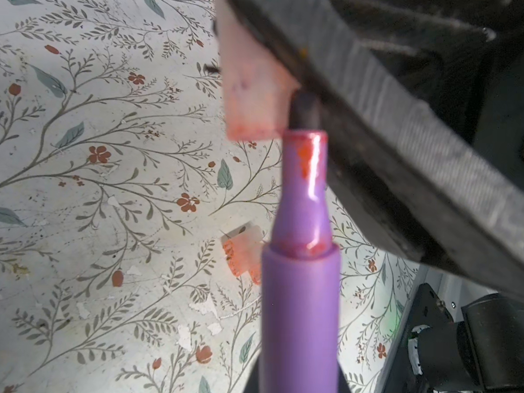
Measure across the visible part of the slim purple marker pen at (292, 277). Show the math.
Real size ≈ 1.3 cm
Edge pixels: (263, 277), (339, 278)
Apparent size = √((339 - 263)² + (278 - 277)²) = 76 px
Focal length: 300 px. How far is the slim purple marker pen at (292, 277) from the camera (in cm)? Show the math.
Distance from the camera = focal length · real size / apparent size = 300 · 1.3 / 76 = 5.1 cm
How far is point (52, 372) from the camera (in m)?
0.170
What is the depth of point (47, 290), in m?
0.183
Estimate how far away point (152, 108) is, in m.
0.283
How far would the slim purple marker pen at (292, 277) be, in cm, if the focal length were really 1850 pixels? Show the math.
Distance from the camera = focal length · real size / apparent size = 1850 · 1.3 / 76 = 31.6 cm
